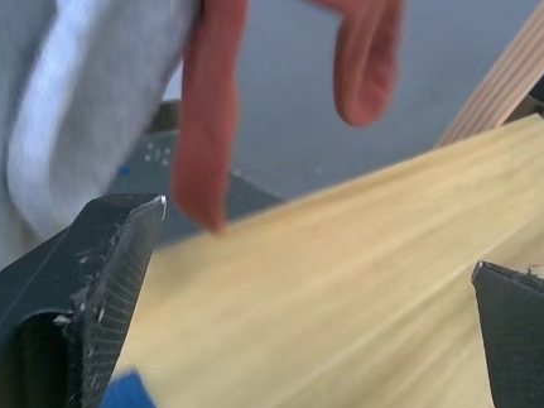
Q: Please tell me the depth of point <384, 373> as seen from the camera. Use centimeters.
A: 27.1
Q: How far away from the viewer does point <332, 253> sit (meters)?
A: 0.318
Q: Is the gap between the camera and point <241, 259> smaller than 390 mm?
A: Yes.
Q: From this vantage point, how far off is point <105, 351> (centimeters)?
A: 7.4
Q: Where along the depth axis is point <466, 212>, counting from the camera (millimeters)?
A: 393
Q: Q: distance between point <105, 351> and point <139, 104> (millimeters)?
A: 131
